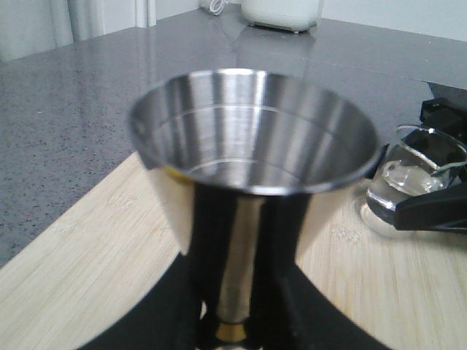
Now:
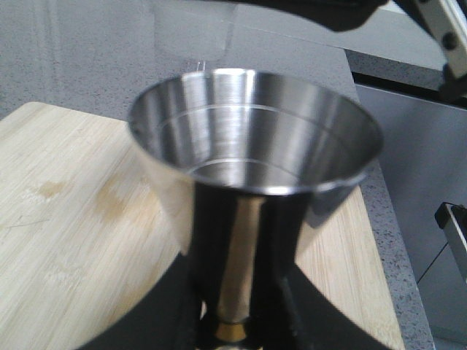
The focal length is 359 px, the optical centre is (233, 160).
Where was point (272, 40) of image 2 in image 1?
[353, 75]
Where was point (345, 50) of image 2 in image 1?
[429, 83]
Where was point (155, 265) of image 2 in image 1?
hidden
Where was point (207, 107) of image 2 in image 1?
moved
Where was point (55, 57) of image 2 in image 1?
hidden
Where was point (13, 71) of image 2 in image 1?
hidden
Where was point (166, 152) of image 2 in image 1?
moved
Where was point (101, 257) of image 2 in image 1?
hidden
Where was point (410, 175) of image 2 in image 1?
out of view
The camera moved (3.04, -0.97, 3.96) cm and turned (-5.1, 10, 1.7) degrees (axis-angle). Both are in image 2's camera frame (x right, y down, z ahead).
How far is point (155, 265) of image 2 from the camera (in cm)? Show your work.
Same point in image 1: hidden, so can't triangulate
Depth by eye ≈ 18.9 cm
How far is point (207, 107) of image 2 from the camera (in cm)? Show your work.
Same point in image 1: it moved, so can't triangulate
Depth by eye ≈ 8.7 cm
